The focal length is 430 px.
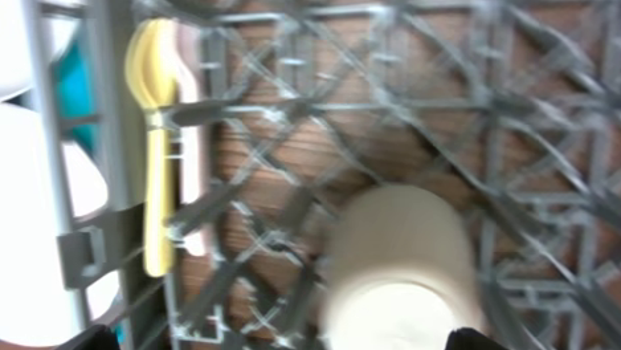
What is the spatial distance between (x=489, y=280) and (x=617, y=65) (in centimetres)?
12.9

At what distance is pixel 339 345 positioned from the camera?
0.520 ft

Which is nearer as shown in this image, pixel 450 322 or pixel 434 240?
pixel 450 322

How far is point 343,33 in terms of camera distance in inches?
9.59

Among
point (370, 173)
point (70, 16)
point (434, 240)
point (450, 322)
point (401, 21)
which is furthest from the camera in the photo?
point (370, 173)

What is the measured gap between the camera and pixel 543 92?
0.236 m

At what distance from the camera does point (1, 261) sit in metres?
0.322

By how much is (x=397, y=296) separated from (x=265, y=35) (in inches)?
6.61

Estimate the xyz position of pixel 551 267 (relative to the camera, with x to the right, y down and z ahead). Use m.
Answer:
(0.137, 0.053, 0.252)

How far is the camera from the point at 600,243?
246mm

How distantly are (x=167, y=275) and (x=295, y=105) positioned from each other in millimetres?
143

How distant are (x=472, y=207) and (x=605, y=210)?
0.205 ft

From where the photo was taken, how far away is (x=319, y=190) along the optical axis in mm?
268

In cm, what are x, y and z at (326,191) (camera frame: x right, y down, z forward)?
(0.9, 1.0, 26.7)

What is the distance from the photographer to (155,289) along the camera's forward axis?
274 millimetres

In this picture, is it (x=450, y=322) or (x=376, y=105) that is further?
(x=376, y=105)

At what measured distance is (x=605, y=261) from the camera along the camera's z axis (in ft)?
0.813

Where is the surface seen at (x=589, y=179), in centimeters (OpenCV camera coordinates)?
(14.9, 0.3, 23.9)

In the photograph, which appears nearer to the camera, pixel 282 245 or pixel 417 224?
pixel 417 224

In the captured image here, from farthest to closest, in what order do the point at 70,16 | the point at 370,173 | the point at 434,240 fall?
the point at 370,173 → the point at 70,16 → the point at 434,240

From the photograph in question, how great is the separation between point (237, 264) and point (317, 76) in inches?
5.02

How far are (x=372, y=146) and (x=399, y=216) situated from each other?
7.2cm

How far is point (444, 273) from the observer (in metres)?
0.155
